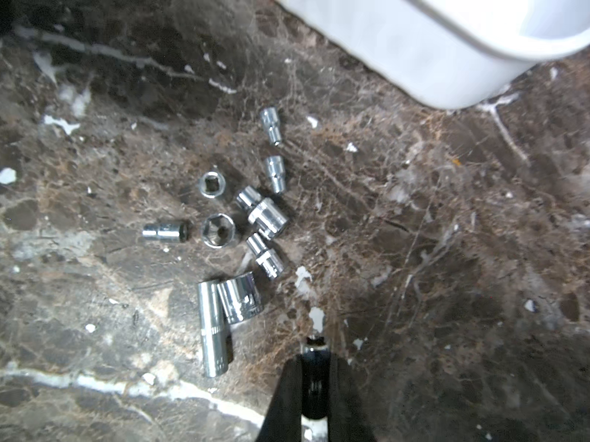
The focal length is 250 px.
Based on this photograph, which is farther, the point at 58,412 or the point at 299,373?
the point at 58,412

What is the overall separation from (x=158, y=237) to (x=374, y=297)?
0.123m

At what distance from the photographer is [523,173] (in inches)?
6.07

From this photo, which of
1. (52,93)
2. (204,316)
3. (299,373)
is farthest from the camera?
(52,93)

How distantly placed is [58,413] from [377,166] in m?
0.210

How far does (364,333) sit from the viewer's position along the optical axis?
0.140 meters

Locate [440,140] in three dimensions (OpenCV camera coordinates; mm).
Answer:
(95, -49, 155)

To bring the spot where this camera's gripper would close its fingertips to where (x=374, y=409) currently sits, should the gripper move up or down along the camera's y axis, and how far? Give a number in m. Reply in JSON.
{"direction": "down", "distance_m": 0.046}

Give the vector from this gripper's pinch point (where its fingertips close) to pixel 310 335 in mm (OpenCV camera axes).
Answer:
(2, 8, 45)

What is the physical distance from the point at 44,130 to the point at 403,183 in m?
0.207

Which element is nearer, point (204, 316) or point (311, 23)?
point (204, 316)

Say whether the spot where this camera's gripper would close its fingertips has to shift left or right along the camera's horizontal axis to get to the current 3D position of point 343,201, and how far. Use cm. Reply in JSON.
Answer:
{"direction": "right", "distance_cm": 2.3}

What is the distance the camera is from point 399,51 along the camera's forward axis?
5.11 inches

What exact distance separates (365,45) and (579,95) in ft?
0.532

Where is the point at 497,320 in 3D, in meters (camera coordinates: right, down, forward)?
(0.125, 0.057, 0.142)

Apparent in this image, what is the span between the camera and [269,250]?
134 millimetres

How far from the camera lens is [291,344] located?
0.453 feet

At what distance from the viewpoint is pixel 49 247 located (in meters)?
0.141

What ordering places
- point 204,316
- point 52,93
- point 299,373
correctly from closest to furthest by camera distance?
point 299,373
point 204,316
point 52,93

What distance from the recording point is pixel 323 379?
0.266 ft

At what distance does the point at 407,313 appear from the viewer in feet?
0.465

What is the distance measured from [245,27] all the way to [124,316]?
0.172 metres

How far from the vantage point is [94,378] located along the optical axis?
134 millimetres

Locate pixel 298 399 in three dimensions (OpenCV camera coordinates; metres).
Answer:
(0.001, 0.048, 0.071)

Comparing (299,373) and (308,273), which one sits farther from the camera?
(308,273)

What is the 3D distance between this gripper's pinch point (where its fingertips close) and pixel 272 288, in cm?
5.4

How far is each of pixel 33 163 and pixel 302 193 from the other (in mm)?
147
